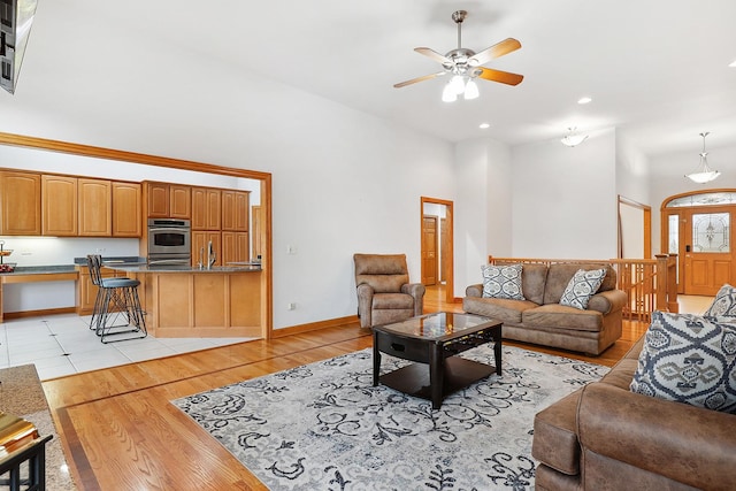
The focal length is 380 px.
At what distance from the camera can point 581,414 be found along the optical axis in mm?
1456

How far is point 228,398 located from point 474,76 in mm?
3501

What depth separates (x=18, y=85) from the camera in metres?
3.19

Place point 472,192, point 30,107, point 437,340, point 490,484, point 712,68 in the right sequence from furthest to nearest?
point 472,192, point 712,68, point 30,107, point 437,340, point 490,484

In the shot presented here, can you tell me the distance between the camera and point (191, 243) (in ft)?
24.3

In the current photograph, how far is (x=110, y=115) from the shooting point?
11.9 feet

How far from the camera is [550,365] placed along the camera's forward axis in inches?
146

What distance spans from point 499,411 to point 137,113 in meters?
4.21

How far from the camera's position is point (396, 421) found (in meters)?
2.55

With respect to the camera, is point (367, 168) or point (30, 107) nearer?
point (30, 107)

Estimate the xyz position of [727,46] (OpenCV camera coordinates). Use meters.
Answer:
(3.70, -2.05, 3.92)

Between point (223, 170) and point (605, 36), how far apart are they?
4.21 m

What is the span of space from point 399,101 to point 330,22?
2.10 metres

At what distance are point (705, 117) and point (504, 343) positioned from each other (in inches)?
207

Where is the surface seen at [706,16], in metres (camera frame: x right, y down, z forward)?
(3.03, -2.05, 3.40)

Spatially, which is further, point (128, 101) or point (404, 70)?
point (404, 70)

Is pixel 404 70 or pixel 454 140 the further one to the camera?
pixel 454 140

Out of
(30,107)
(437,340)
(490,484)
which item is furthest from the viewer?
(30,107)

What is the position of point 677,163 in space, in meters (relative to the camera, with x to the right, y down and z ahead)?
(7.03, -1.85, 8.63)

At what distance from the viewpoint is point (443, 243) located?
1111cm

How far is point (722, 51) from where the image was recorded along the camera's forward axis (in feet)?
13.2

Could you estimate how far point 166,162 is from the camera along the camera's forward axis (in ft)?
13.1

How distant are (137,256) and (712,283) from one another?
12217 millimetres
